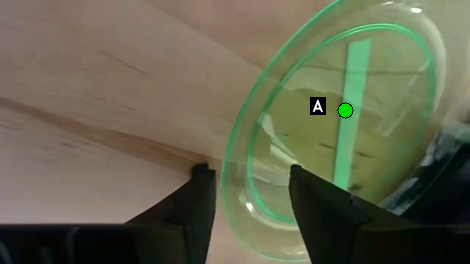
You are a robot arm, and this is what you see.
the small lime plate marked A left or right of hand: right
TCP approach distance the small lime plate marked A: 2.2 cm
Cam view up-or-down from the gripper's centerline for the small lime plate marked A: up
